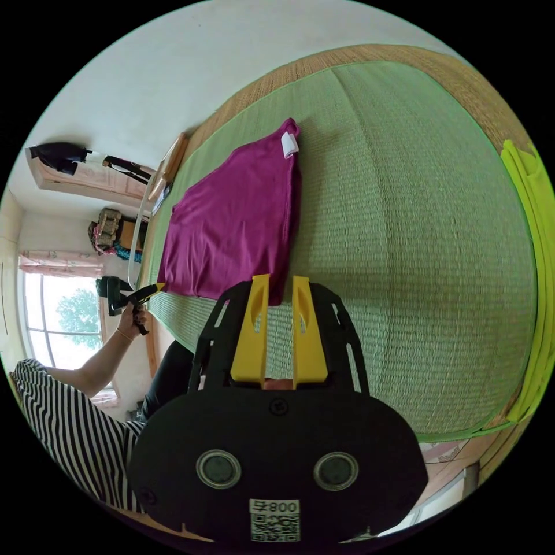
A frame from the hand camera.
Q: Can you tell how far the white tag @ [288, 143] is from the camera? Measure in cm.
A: Its depth is about 22.4 centimetres.
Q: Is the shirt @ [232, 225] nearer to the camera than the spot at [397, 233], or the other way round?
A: That would be the spot at [397, 233].
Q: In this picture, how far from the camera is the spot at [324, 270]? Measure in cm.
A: Estimated at 21.8 centimetres.
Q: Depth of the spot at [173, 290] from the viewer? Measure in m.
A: Its depth is about 0.526 metres.
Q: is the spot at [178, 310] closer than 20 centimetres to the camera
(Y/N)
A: N
